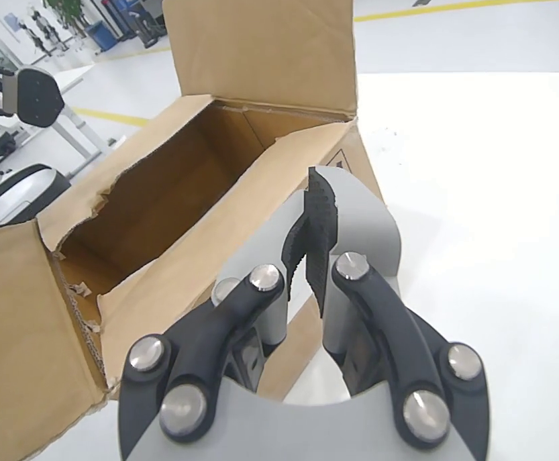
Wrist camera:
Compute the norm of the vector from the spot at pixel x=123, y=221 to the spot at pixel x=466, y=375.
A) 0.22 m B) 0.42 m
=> B) 0.42 m
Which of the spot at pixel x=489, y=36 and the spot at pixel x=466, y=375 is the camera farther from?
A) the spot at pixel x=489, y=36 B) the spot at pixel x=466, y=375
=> A) the spot at pixel x=489, y=36
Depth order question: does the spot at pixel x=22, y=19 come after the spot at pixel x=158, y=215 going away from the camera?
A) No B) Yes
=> B) Yes
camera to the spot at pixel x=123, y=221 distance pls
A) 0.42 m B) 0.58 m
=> A) 0.42 m
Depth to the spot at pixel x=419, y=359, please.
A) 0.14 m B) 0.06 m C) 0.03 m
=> B) 0.06 m
